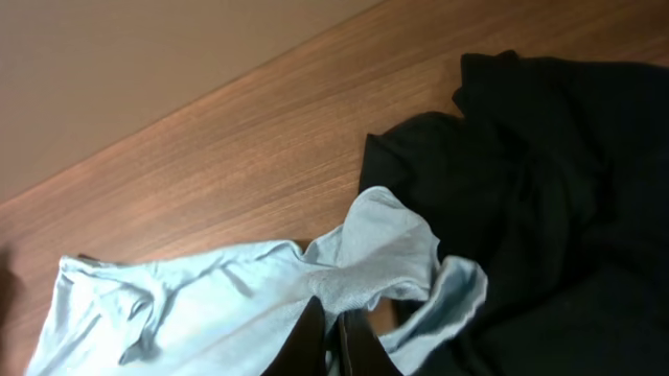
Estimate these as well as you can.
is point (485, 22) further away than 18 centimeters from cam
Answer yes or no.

yes

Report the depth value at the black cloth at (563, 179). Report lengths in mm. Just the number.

330

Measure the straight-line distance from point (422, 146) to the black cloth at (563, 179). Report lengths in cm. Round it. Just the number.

15

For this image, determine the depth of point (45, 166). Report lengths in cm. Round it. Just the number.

60

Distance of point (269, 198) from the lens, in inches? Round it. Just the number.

18

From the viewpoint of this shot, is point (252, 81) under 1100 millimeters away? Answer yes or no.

yes

